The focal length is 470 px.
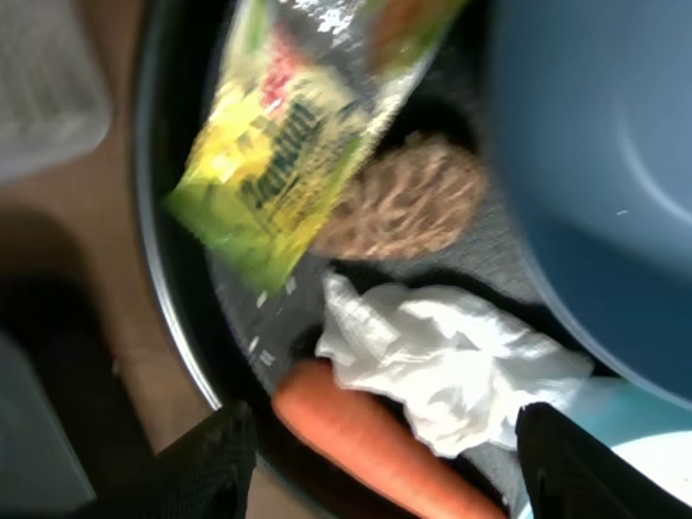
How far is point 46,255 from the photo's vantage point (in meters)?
0.22

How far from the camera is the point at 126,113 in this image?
182mm

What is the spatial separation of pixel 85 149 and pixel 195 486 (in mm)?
149

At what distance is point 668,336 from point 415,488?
0.12 meters

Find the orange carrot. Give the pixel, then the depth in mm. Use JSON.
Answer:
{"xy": [387, 447], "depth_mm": 193}

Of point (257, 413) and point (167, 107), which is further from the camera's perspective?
point (257, 413)

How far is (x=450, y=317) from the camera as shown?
173 millimetres

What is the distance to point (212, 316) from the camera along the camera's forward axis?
7.96 inches

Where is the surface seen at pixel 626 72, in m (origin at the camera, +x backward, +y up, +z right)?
(-0.137, 0.058, 0.087)

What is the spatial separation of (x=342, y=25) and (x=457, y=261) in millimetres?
91

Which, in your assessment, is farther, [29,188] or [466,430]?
[29,188]

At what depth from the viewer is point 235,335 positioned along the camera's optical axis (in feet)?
0.69

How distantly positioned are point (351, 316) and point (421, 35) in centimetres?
10.0

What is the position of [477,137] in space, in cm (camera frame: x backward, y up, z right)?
(-15.6, 4.2, 4.5)

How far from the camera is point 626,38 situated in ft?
0.44

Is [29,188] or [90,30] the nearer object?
[90,30]

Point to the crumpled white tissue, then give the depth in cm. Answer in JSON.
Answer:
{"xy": [451, 361], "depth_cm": 17.4}

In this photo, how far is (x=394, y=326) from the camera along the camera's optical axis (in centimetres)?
17.2

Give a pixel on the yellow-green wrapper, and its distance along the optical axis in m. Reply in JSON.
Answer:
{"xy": [293, 144], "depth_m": 0.151}

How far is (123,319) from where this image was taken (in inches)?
8.89
